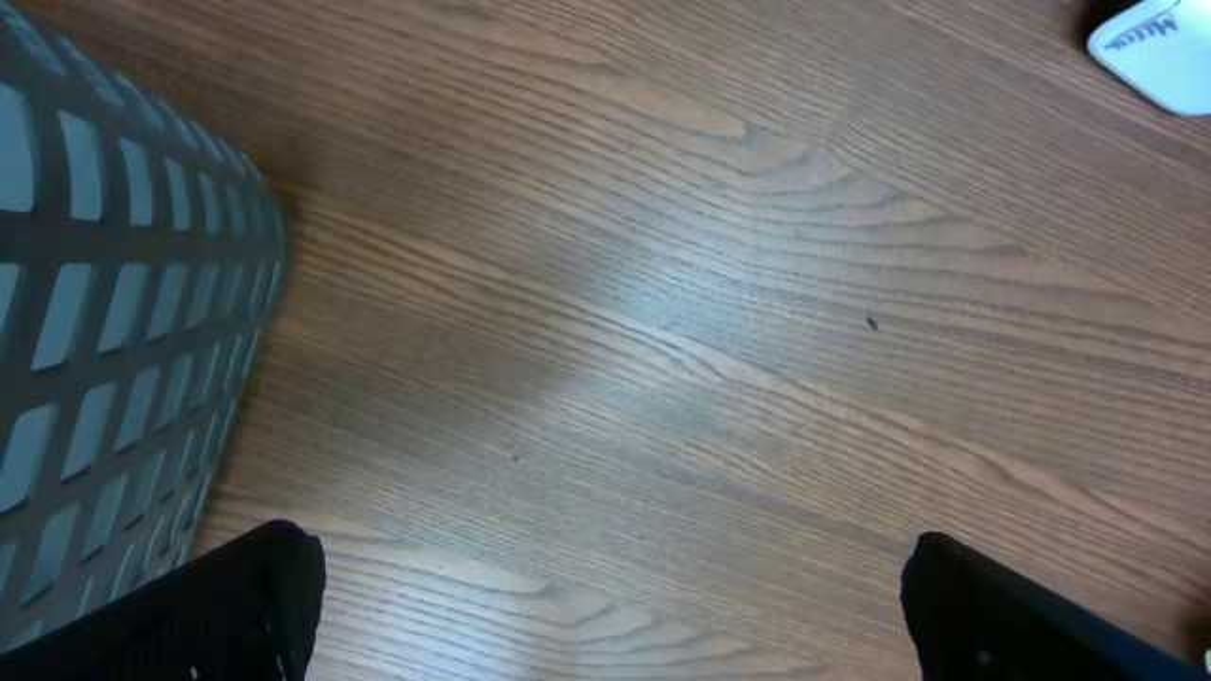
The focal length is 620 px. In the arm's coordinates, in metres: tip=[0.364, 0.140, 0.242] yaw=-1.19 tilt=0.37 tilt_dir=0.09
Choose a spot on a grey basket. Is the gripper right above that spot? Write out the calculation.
Grey basket: at (140, 214)
Spot straight below the gripper: (557, 359)
Gap right in the image ≈ -0.114 m
Gap up in the image ≈ 0.060 m
Image right, in the arm's axes = (cos(yaw), sin(yaw)) = (cos(-1.19), sin(-1.19)) = (0.372, -0.928)
Image up, in the arm's axes = (-sin(yaw), cos(yaw)) = (0.928, 0.372)
Move = gap right × image right + gap up × image up = -0.114 × (0.372, -0.928) + 0.060 × (0.928, 0.372) = (0.013, 0.128) m
Target = tip + move = (0.364, 0.140) + (0.013, 0.128) = (0.377, 0.268) m
Distance to move = √(0.013² + 0.128²) = 0.129 m
Lined up (within 0.02 m)? 0.129 ≥ 0.02, so no
